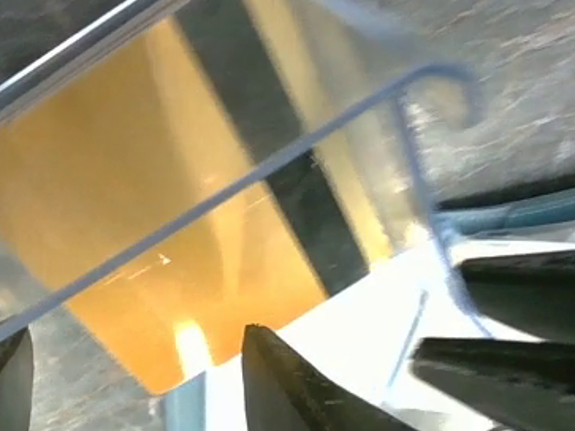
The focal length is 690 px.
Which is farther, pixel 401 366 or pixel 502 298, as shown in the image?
pixel 401 366

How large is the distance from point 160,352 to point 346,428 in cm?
8.2

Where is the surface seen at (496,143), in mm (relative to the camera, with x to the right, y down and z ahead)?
(53, -19, 197)

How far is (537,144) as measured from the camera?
0.668ft

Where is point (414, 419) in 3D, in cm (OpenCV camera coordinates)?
(5.1, 8.6, 29.9)

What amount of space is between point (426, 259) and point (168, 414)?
0.10m

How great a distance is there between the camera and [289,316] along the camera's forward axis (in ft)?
0.57

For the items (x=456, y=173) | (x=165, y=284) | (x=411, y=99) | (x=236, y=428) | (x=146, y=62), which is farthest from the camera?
(x=236, y=428)

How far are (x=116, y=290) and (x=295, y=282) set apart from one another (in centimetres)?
4.4

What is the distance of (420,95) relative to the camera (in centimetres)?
17.4

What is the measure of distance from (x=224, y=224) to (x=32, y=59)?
0.172 ft

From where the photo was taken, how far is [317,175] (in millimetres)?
155

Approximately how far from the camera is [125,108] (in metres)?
0.13

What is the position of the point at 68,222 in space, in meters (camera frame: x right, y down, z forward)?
(-0.046, 0.001, 0.139)

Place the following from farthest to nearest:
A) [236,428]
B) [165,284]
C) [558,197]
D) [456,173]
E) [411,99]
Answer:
[236,428] > [558,197] > [456,173] > [411,99] > [165,284]

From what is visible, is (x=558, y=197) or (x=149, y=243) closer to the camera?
(x=149, y=243)

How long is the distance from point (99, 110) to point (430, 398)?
202mm

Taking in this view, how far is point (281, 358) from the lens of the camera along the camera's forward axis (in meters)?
0.12

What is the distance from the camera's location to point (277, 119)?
14.1 centimetres

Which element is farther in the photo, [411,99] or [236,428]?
[236,428]

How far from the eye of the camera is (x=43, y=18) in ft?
0.40

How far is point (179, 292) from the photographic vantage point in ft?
0.51
